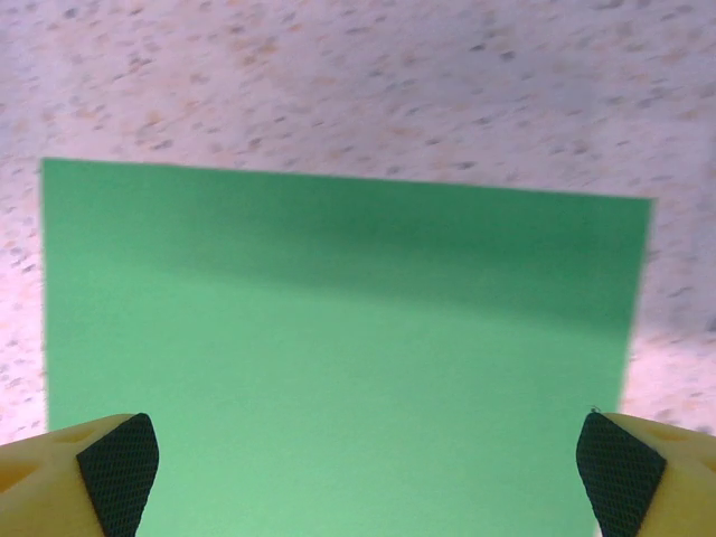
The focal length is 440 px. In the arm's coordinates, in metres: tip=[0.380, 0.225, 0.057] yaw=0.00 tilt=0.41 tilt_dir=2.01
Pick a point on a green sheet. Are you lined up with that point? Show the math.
Green sheet: pixel (356, 358)
Going straight down, the gripper lands at: (391, 369)
Gap right in the image ~ -0.011 m
Gap up in the image ~ 0.004 m
Image right, in the arm's axes = (cos(yaw), sin(yaw)) = (cos(0.00), sin(0.00)) = (1.000, 0.000)
Image up, in the arm's axes = (-sin(yaw), cos(yaw)) = (0.000, 1.000)
Move = gap right * image right + gap up * image up = -0.011 * (1.000, 0.000) + 0.004 * (0.000, 1.000) = (-0.011, 0.004) m
Goal = tip + move = (0.380, 0.225) + (-0.011, 0.004) = (0.369, 0.229) m
Distance to move = sqrt((-0.011)**2 + 0.004**2) = 0.012 m
Lined up (within 0.02 m)? 0.012 < 0.02, so yes
